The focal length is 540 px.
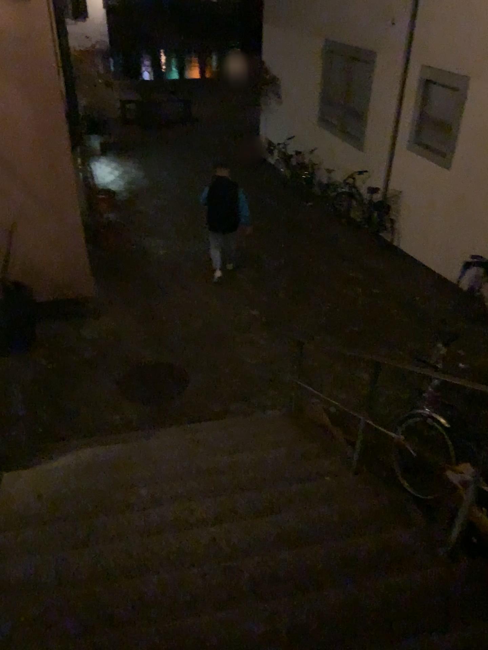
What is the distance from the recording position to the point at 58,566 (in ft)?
8.30

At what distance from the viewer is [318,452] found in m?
3.94

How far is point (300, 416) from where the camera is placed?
15.4 ft

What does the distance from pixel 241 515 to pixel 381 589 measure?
101 cm

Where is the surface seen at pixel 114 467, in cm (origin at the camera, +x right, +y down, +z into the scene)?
(-91, 106, 382)

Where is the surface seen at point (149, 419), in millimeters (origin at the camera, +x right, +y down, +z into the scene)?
(-822, 894, 4762)

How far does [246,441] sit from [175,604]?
2.02 meters

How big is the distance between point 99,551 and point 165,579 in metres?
0.46

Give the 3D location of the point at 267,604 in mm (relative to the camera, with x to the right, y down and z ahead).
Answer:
(93, 1116, 2098)

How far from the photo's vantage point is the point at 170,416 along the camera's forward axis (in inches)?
188

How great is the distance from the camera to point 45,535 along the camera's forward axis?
284 cm

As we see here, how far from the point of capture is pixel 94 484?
3.53 metres

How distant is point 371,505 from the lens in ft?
9.52

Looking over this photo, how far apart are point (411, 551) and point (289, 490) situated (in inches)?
39.2

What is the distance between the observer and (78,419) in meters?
4.74

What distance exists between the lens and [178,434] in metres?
4.45
